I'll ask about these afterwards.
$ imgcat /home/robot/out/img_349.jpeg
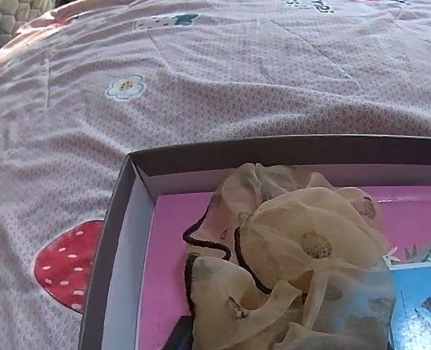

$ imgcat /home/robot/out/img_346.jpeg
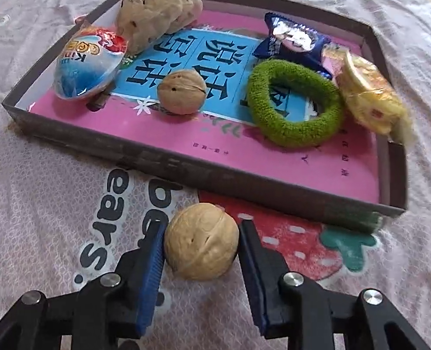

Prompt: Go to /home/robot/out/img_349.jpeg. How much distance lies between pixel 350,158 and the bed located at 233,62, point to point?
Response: 0.140 m

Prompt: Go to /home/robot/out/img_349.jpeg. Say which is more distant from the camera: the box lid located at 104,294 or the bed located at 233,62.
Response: the bed

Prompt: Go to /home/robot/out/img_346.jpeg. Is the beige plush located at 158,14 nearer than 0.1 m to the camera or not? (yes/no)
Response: no

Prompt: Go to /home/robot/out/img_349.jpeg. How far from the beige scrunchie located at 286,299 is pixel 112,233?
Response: 0.083 m

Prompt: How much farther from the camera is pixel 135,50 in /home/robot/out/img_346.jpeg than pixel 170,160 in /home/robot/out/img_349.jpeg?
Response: 0.062 m

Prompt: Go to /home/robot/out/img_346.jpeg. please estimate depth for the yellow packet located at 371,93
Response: 0.145 m

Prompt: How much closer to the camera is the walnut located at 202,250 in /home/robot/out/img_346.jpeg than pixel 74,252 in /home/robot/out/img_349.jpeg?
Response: 0.062 m

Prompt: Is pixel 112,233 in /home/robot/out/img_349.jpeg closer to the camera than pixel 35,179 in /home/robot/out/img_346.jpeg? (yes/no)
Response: yes

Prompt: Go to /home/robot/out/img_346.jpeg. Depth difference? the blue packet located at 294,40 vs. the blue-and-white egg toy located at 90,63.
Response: 0.037 m

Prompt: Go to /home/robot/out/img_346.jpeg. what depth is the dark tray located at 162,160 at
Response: 0.151 m

